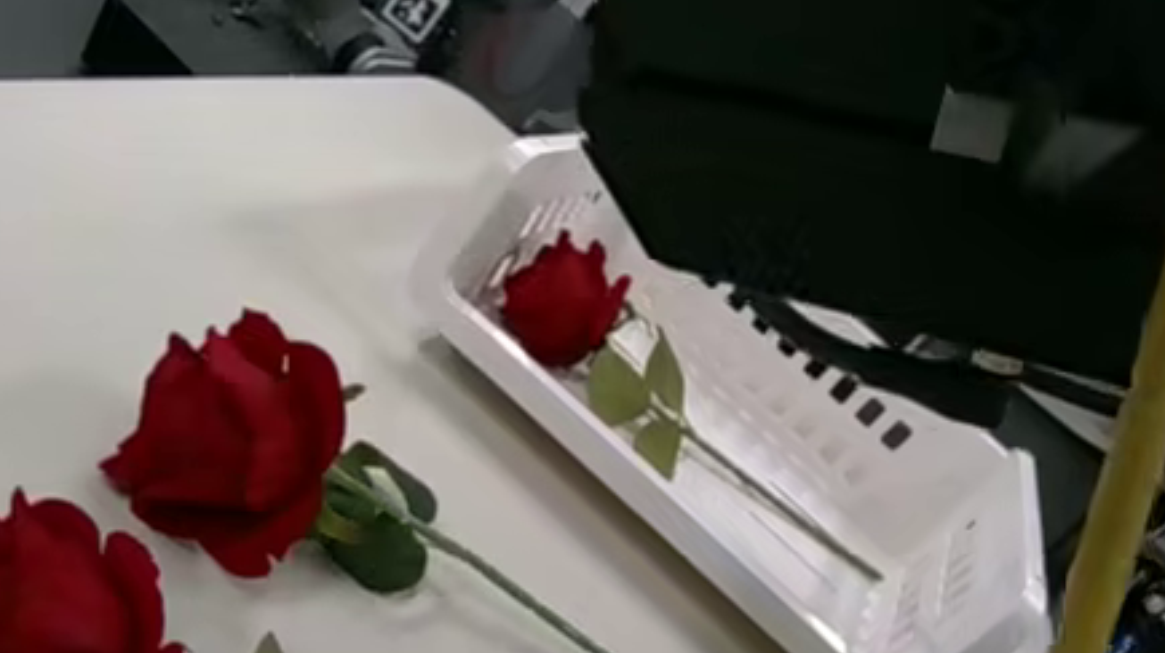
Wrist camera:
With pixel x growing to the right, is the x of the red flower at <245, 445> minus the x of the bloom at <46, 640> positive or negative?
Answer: Positive.
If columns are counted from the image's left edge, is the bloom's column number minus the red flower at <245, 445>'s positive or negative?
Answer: Negative.
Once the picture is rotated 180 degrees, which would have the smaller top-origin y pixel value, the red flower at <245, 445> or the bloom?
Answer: The bloom.
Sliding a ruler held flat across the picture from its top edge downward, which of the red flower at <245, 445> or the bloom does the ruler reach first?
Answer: The red flower.
